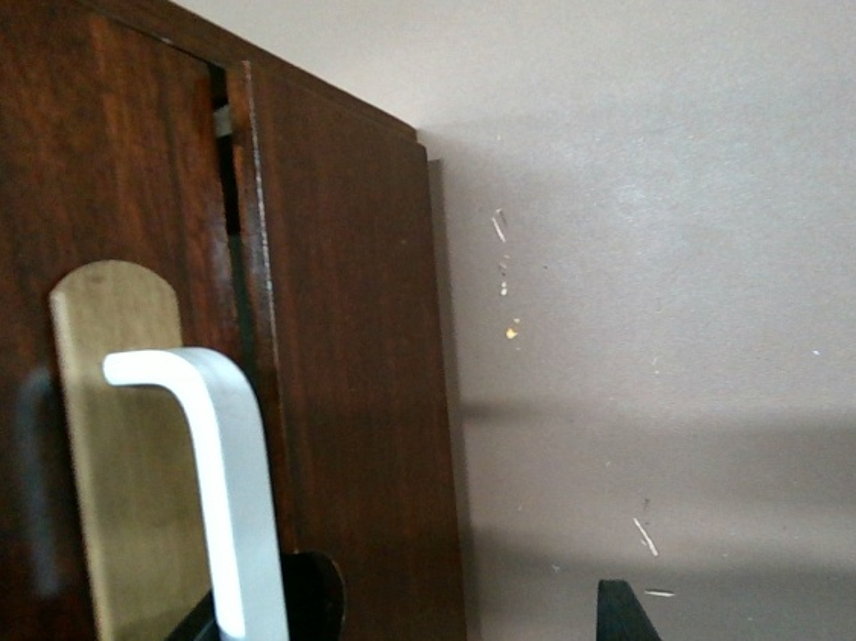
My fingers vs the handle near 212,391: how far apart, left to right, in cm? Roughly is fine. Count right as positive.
-4
